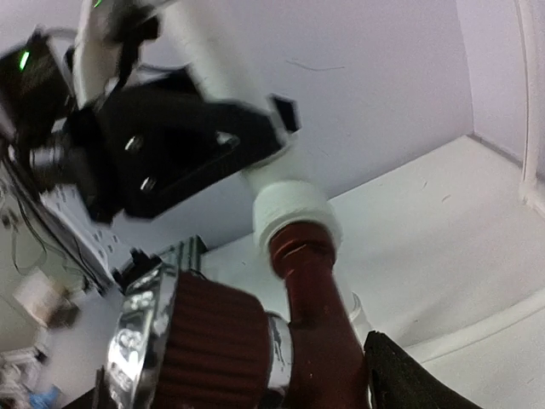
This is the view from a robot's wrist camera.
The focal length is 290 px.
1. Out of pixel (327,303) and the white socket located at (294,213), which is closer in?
Pixel (327,303).
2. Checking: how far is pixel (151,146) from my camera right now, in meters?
0.123 m.
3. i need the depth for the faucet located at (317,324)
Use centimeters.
7.8 cm.
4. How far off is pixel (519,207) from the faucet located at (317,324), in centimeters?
52.6 cm.
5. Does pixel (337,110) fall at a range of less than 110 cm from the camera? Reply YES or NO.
YES.
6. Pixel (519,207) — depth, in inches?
15.0 in.
